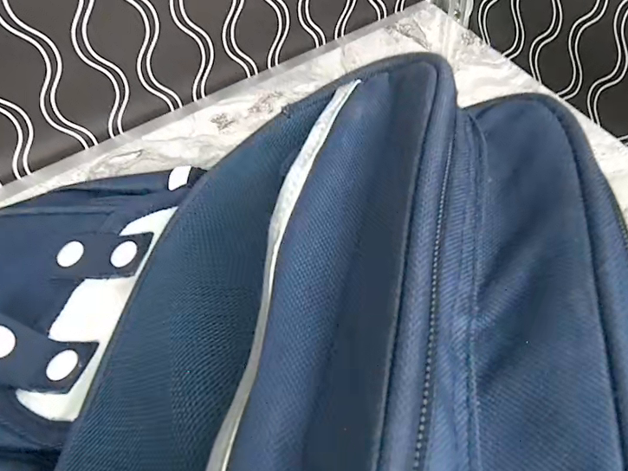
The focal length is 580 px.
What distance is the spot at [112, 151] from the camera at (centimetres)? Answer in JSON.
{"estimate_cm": 51.6}
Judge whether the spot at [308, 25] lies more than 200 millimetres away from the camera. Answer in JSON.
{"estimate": true}
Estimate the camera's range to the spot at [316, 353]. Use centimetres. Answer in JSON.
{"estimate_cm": 12.7}
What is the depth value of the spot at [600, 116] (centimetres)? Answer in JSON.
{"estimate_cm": 56.0}
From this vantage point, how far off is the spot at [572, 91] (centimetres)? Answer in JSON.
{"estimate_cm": 57.9}
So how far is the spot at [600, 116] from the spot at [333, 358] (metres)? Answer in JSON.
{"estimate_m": 0.535}
